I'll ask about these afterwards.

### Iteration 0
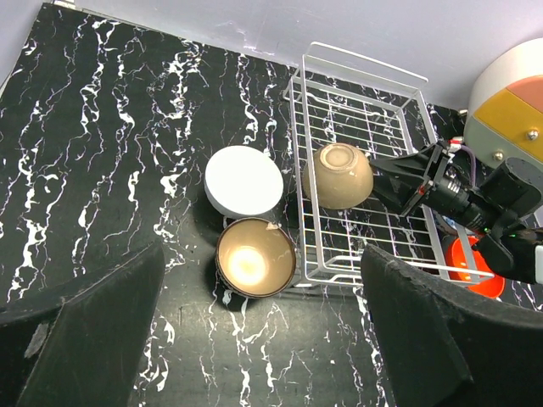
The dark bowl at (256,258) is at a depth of 492 mm.
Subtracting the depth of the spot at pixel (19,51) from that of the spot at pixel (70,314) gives -459 mm.
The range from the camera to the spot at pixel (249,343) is 450 mm.

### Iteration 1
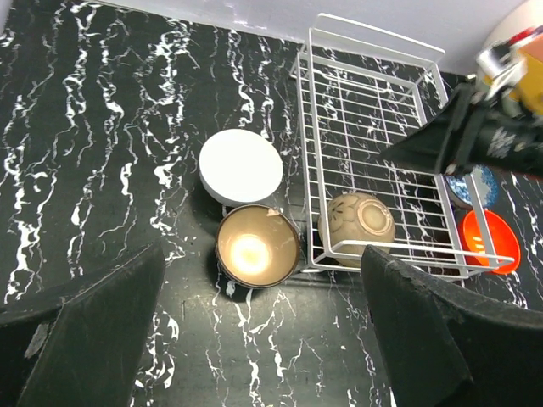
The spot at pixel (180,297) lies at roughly 430 mm from the camera.
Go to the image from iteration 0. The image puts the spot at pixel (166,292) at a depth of 445 mm.
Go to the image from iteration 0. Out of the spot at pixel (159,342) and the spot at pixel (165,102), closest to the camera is the spot at pixel (159,342).
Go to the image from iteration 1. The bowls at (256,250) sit 471 mm from the camera.
